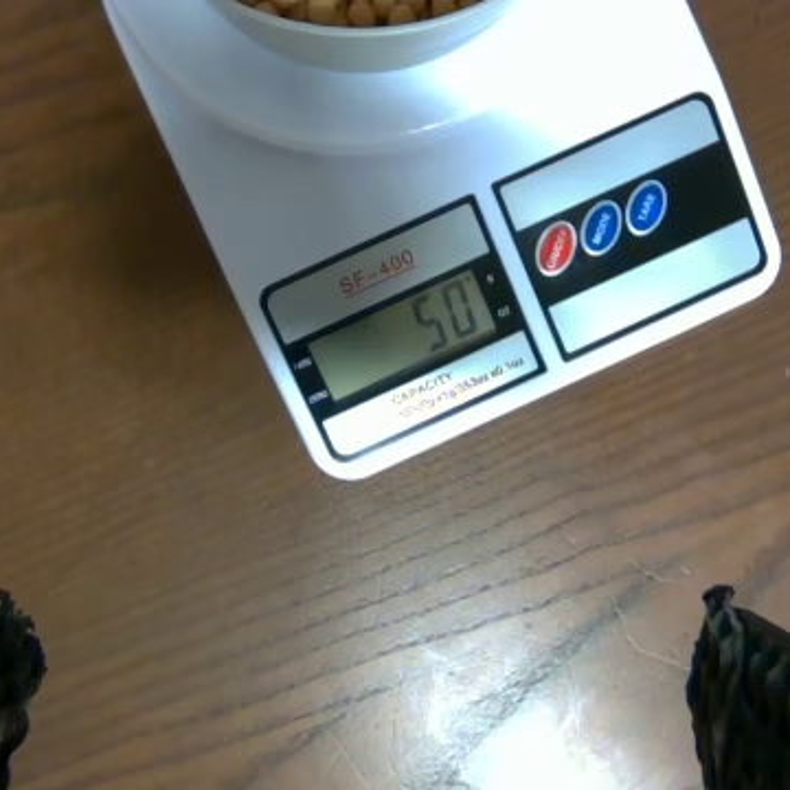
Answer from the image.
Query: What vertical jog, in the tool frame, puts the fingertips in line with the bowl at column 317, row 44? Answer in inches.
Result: Up 2.9 in.
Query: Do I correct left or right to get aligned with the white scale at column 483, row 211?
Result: Right.
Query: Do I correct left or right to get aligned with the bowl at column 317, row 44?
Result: Left.
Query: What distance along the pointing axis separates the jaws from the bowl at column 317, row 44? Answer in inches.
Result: 3.8 in.
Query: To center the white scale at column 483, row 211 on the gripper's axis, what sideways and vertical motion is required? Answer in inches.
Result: Right 1.3 in, then up 1.2 in.
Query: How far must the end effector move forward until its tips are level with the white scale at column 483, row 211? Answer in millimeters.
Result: 134 mm.
